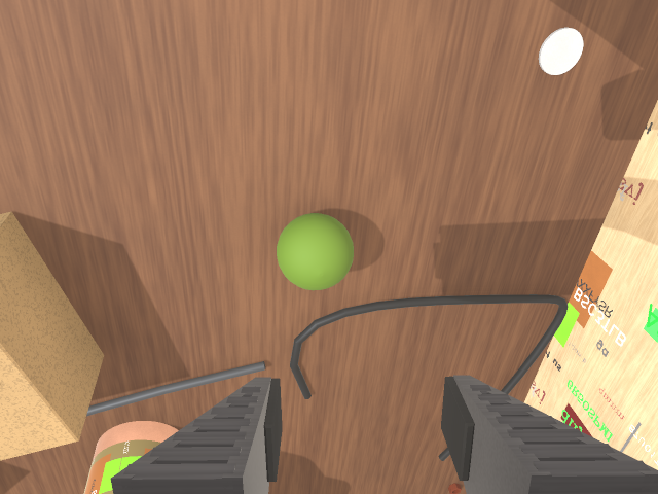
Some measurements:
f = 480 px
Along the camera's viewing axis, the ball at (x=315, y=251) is 23 cm out.
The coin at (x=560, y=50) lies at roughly 23 cm from the camera.
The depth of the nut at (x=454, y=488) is 43 cm.
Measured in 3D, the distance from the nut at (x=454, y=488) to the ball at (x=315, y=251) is 32 cm.
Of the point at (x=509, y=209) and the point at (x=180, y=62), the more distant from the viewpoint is the point at (x=509, y=209).
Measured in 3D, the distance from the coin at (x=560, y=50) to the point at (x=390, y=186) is 10 cm.
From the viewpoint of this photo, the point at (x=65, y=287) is 26 cm away.
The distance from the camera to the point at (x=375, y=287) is 29 cm.
